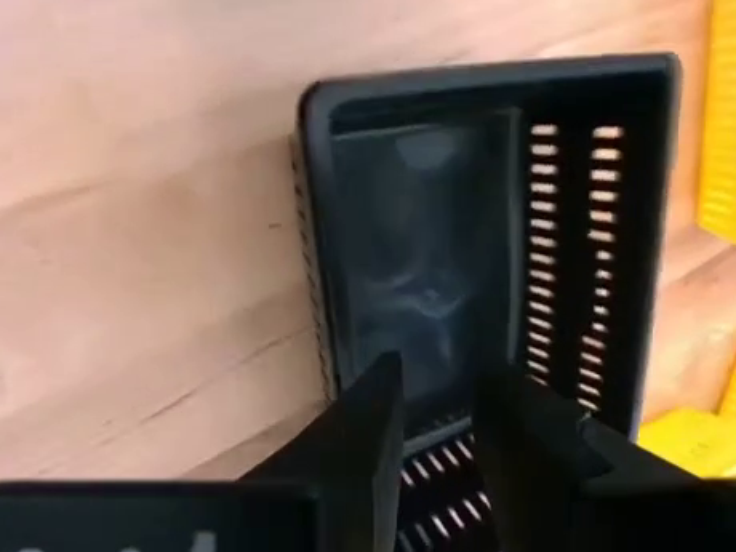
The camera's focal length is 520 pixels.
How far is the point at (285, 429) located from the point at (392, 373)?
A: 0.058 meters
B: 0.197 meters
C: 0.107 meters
C
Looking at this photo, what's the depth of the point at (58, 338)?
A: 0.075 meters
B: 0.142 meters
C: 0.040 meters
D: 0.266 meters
B
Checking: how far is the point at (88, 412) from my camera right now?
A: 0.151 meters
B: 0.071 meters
A
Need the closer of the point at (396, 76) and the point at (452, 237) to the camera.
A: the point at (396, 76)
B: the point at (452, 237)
A
